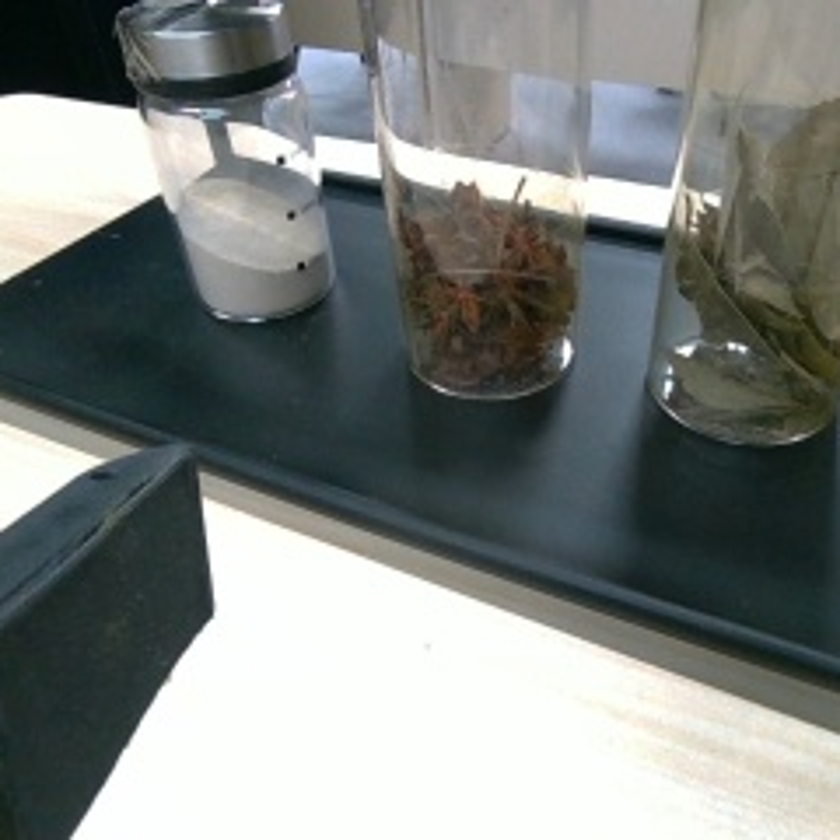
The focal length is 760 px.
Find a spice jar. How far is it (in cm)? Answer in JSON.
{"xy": [488, 211], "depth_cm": 22.0}
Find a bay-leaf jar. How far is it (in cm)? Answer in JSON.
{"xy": [782, 225], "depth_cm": 19.8}
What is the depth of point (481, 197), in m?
0.217
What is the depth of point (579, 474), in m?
0.238
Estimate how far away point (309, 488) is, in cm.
22.8
